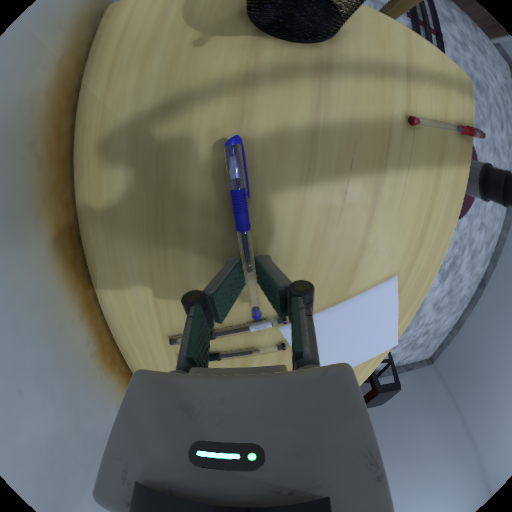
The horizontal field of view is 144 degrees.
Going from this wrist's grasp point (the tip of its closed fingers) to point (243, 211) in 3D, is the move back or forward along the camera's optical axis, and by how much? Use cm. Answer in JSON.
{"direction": "back", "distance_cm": 2.2}

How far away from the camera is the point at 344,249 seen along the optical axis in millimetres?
178

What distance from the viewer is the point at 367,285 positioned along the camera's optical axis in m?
0.197

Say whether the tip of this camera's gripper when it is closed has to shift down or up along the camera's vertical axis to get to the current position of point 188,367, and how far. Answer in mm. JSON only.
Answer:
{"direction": "down", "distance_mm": 36}

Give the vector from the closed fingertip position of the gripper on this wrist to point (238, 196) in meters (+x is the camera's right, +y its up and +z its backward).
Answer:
(-0.007, 0.054, 0.028)

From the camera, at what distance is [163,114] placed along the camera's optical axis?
4.88 inches

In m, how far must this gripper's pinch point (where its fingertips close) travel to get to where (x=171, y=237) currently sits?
0.079

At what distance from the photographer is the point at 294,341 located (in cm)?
8.1

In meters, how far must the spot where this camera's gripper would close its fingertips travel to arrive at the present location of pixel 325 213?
0.082

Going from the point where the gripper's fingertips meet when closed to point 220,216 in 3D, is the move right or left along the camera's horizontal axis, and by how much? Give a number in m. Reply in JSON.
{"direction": "left", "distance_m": 0.025}

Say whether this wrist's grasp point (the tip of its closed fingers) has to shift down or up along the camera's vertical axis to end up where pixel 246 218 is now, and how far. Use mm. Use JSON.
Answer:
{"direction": "up", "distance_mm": 41}

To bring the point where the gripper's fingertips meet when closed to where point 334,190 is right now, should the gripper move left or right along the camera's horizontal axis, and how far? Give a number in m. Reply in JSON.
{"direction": "right", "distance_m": 0.070}

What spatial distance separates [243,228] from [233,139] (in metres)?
0.061

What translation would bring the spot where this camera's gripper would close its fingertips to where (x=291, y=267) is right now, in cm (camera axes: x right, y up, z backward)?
(3.8, 0.4, -2.8)

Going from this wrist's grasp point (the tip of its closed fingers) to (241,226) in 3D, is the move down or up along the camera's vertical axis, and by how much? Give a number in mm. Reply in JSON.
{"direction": "up", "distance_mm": 35}

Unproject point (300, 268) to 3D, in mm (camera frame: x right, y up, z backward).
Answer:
(42, -12, -187)

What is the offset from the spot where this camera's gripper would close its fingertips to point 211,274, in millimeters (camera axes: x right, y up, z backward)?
(-37, -3, -32)

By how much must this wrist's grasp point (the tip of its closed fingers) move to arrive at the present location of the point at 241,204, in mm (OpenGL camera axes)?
(-5, 49, 25)
